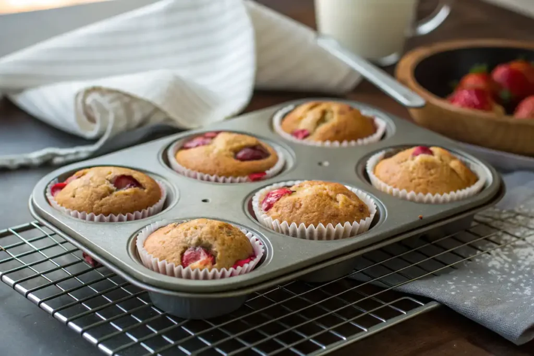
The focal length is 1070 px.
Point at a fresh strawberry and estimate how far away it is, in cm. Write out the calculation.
Location: (474, 99)
Edges: (449, 96), (502, 108)
Apparent span = √((502 − 449)² + (108 − 96)²) = 54 px
True span ≈ 4.0 cm
Distance = focal length × true span ÷ apparent span = 1070 × 4.0 ÷ 54 = 79.3 cm
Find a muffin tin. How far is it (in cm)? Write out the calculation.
Location: (241, 213)
Edges: (39, 220), (500, 181)
Apparent span = √((500 − 39)² + (220 − 181)²) = 463 px
True span ≈ 27.2 cm
Distance = focal length × true span ÷ apparent span = 1070 × 27.2 ÷ 463 = 62.9 cm
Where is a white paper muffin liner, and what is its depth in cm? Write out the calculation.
Location: (195, 271)
Edges: (138, 254), (257, 263)
Apparent span = √((257 − 138)² + (263 − 254)²) = 119 px
True span ≈ 6.4 cm
Distance = focal length × true span ÷ apparent span = 1070 × 6.4 ÷ 119 = 57.5 cm
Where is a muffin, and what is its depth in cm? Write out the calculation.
Location: (199, 248)
Edges: (137, 246), (262, 250)
Apparent span = √((262 − 137)² + (250 − 246)²) = 125 px
True span ≈ 6.8 cm
Distance = focal length × true span ÷ apparent span = 1070 × 6.8 ÷ 125 = 58.2 cm
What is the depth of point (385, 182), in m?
0.671
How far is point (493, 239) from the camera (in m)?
0.665
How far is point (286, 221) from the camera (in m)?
0.615
